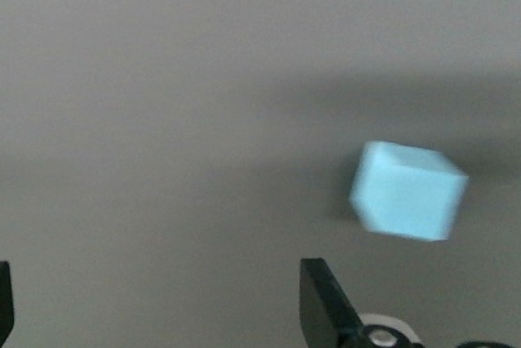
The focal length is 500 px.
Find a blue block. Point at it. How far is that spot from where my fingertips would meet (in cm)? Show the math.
Where the fingertips would meet: pixel (157, 291), depth: about 16.4 cm
Blue block: pixel (406, 191), depth: about 40.4 cm
Ahead = object depth - fingertip depth = 40.4 - 16.4 = 24.0 cm
Right of the fingertips: about 19.0 cm
Down from the fingertips: about 0.9 cm
Straight-line distance = sqrt(ahead^2 + right^2 + down^2) = sqrt(24.0^2 + 19.0^2 + 0.9^2) = 30.6 cm
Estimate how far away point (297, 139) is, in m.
0.461
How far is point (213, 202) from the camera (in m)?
0.481
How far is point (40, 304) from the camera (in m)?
0.519
